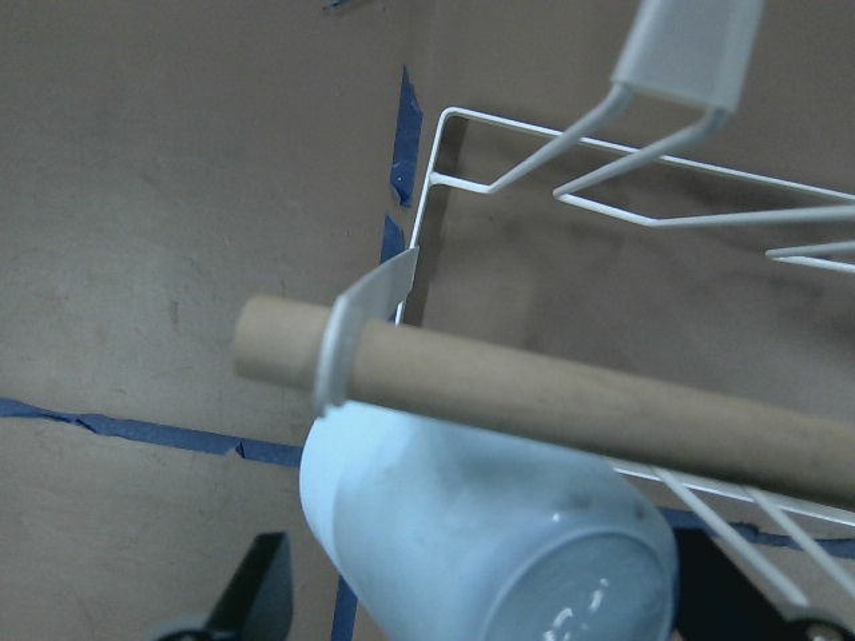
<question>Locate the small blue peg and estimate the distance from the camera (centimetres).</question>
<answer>I can't find the small blue peg in this picture.</answer>
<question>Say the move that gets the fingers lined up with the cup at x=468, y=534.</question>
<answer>Go 0.4 cm left and 1.9 cm up.</answer>
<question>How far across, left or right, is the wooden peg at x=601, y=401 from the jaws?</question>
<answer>1.3 cm right or so.</answer>
